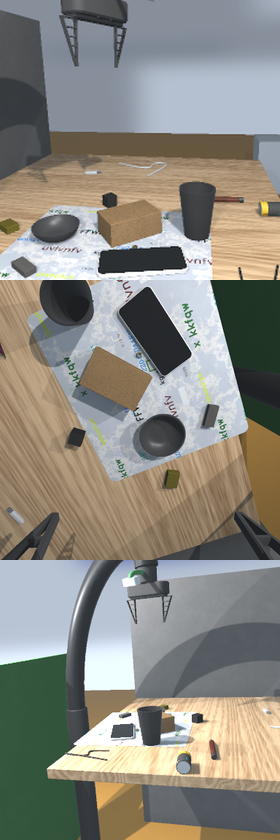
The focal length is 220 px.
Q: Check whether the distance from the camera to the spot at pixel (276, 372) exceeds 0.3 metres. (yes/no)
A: Yes.
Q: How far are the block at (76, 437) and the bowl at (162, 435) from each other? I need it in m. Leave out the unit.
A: 0.185
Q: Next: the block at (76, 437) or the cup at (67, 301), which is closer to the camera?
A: cup
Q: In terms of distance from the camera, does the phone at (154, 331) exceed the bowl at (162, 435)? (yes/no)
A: No.
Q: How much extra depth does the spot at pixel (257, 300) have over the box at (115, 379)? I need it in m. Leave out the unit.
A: 0.356
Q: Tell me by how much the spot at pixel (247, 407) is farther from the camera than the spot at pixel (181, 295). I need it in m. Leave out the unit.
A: 0.721
